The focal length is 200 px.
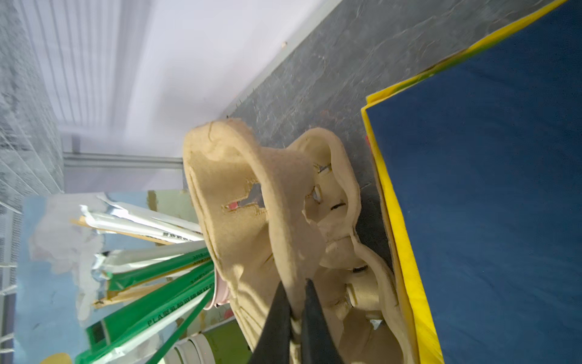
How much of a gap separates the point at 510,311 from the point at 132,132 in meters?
0.691

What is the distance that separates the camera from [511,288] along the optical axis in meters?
0.101

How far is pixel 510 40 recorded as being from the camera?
99 mm

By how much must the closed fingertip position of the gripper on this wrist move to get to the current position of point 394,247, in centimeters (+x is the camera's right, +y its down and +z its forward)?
(7.1, -0.4, 4.7)

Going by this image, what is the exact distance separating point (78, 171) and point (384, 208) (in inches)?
32.45

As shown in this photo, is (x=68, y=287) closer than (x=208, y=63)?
Yes

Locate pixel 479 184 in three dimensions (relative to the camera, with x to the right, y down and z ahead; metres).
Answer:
(0.097, 0.005, 0.108)

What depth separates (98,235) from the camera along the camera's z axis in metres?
0.267

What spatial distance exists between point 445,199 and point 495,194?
0.070 feet

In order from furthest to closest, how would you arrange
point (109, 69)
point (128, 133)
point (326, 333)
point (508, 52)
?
point (128, 133), point (109, 69), point (508, 52), point (326, 333)

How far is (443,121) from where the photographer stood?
0.115 meters

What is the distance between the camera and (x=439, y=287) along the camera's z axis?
0.403 feet

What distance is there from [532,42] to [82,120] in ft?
2.219

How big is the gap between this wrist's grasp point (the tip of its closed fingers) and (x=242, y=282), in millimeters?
45

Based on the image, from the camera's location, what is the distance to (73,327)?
9.13 inches

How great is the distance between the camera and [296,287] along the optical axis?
80mm

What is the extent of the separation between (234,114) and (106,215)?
277 mm

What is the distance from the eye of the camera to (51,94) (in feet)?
1.190

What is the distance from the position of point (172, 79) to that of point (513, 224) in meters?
0.463

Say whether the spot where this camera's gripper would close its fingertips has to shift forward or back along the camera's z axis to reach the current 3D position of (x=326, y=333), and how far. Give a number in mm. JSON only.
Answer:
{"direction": "back", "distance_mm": 31}

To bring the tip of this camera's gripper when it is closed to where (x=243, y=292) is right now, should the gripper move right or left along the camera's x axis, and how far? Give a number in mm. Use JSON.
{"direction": "left", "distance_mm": 30}

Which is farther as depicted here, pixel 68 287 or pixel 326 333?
pixel 68 287

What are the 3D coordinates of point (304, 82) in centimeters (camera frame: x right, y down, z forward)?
(1.4, -11.7, 27.6)

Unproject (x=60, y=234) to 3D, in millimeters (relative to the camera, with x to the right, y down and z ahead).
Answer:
(-284, 67, 248)

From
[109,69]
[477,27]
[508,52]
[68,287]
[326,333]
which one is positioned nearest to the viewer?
[326,333]

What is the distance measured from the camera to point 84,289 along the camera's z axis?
0.244 meters

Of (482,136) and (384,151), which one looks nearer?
(482,136)
